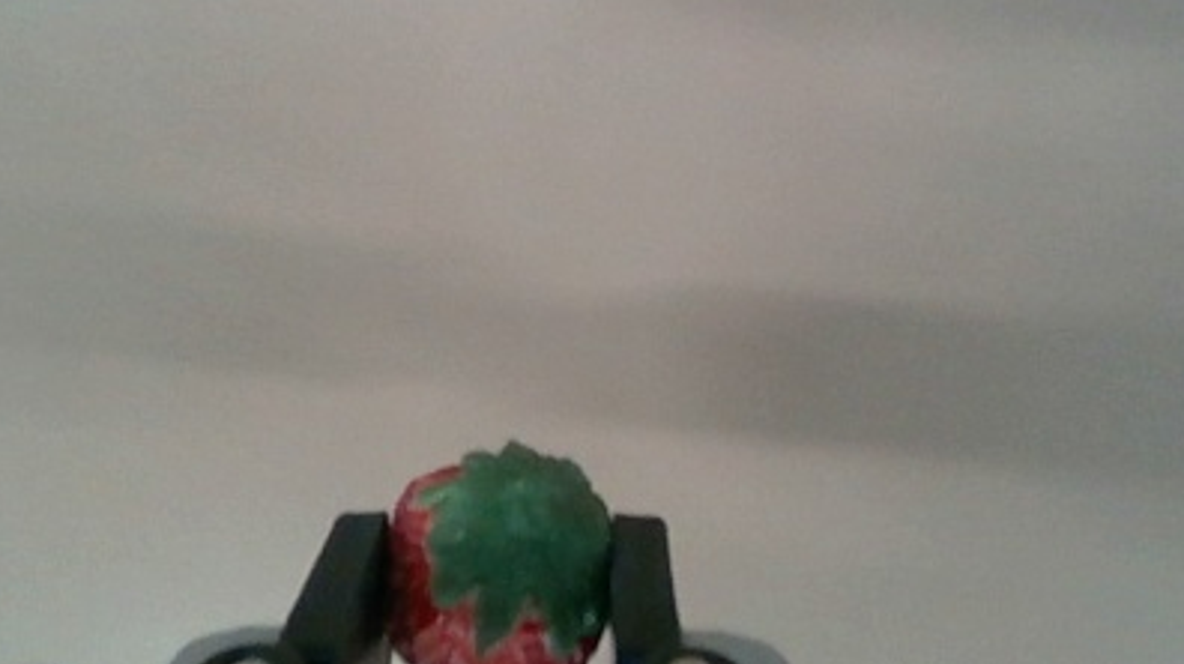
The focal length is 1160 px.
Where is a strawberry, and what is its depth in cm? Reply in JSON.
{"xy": [497, 539], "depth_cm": 14.0}
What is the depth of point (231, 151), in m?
0.244
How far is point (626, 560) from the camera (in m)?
0.142
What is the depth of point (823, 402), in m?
0.248
